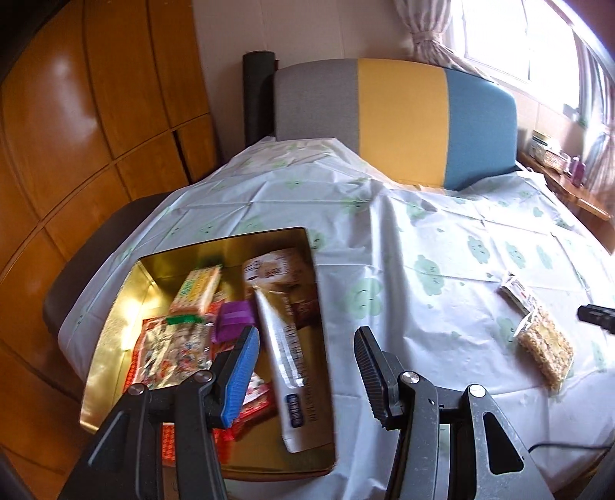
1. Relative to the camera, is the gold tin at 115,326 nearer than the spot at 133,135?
Yes
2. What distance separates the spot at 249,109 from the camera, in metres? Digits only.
0.94
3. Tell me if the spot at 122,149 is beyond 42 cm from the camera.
Yes
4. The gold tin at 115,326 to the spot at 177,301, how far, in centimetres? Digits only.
11
